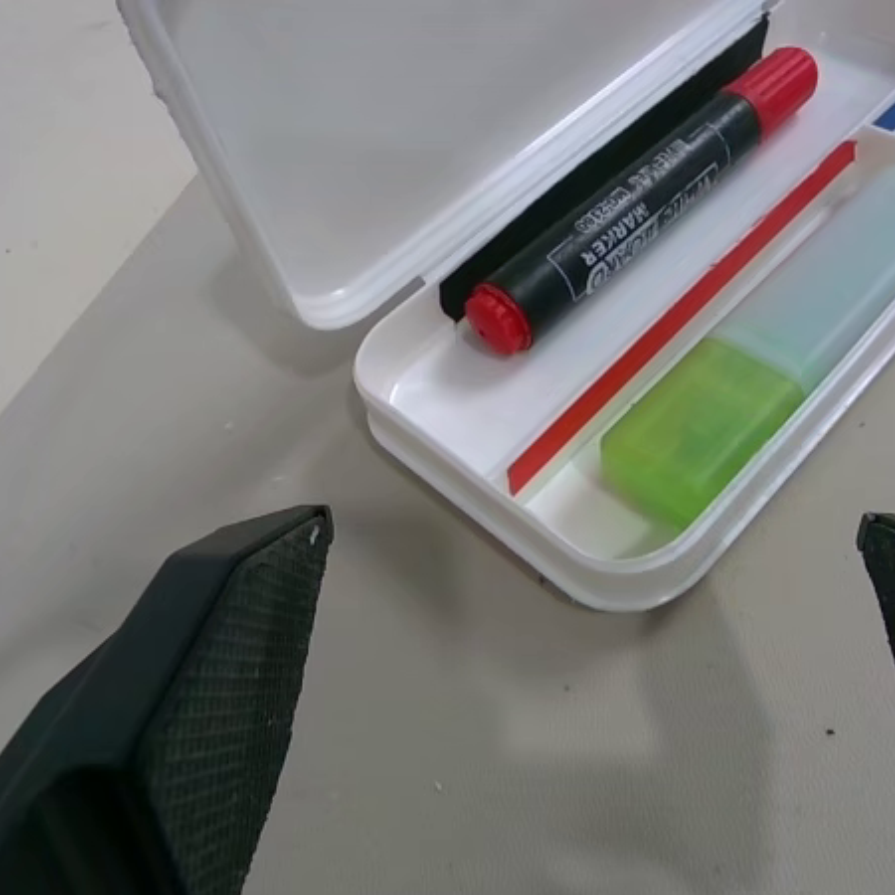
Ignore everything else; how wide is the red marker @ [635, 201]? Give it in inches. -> 0.7 in
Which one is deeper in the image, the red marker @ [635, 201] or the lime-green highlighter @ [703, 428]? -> the red marker
